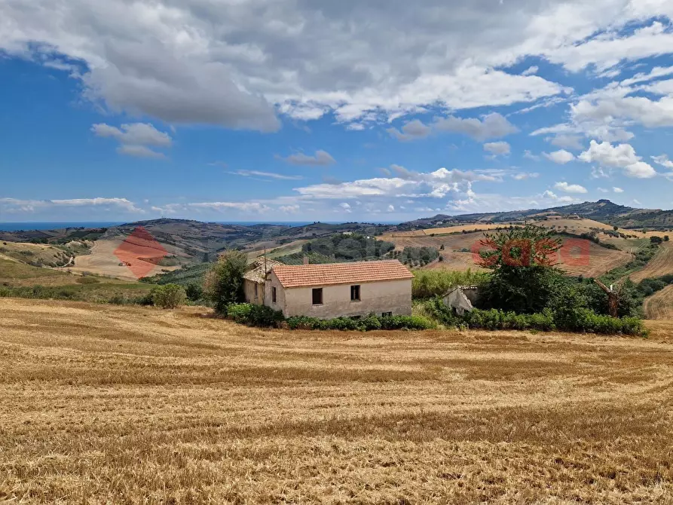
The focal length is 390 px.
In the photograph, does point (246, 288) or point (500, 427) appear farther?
point (246, 288)

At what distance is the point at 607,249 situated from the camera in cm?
7162

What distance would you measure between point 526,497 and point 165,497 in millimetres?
5340

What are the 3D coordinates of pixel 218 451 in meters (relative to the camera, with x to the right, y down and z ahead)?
(-2.18, 3.67, 7.16)

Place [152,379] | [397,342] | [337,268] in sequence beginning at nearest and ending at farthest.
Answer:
[152,379]
[397,342]
[337,268]

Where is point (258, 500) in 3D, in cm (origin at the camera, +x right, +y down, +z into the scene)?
(-112, 356, 558)

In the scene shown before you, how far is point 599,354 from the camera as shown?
18969 millimetres

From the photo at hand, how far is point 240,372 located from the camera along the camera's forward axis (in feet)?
45.2

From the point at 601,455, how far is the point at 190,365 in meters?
12.7

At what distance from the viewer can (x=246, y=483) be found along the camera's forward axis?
235 inches

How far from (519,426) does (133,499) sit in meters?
7.95

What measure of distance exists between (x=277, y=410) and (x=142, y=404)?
360 centimetres

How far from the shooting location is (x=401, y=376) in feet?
46.0

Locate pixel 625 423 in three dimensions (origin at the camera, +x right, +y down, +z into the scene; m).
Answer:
(6.98, 4.12, 9.35)

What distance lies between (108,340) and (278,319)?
32.3ft

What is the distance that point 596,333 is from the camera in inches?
973

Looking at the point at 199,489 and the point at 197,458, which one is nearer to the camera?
the point at 199,489

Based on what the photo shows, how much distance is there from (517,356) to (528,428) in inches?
399

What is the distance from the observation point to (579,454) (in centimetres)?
749

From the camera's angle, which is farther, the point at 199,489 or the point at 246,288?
the point at 246,288

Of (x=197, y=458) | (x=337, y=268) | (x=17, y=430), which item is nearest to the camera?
(x=197, y=458)

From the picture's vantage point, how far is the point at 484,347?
20.1 m

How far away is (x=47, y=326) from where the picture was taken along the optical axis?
20047mm
